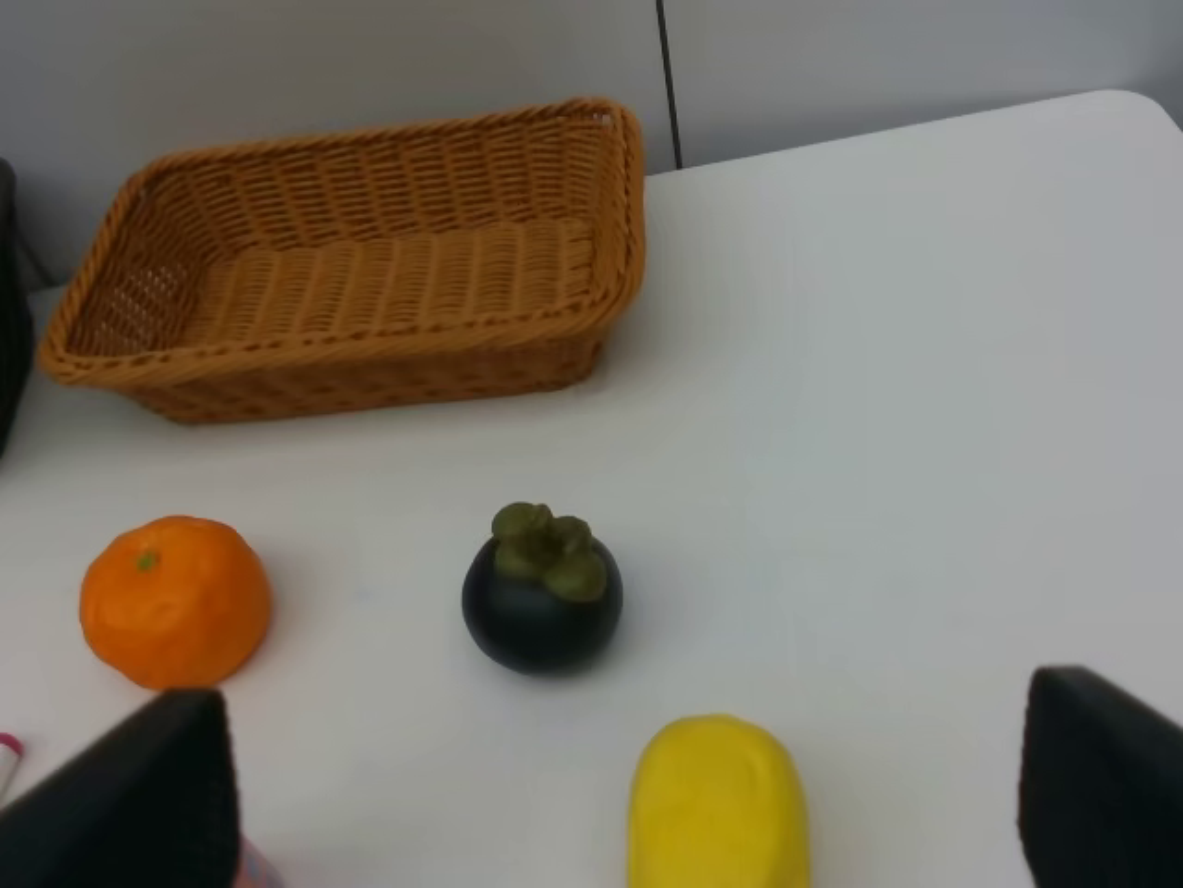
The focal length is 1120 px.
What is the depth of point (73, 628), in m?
0.497
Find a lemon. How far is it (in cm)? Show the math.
Position in the image: (719, 805)
Edges: (631, 801), (804, 801)
Size in the image = 804 − 631 = 173 px
Physical size ≈ 5.3 cm
Depth = focal length × physical size / size in the image = 1120 × 5.3 / 173 = 34.3 cm
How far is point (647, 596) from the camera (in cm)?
46.5
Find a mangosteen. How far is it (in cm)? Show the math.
Position in the image: (540, 592)
Edges: (514, 670), (574, 519)
Size in the image = √((574 − 514)² + (670 − 519)²) = 162 px
Physical size ≈ 6.1 cm
Depth = focal length × physical size / size in the image = 1120 × 6.1 / 162 = 42.2 cm
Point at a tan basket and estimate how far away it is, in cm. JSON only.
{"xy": [353, 259], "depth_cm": 67.8}
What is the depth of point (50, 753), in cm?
45.2
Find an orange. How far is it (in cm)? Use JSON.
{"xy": [176, 600], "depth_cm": 44.0}
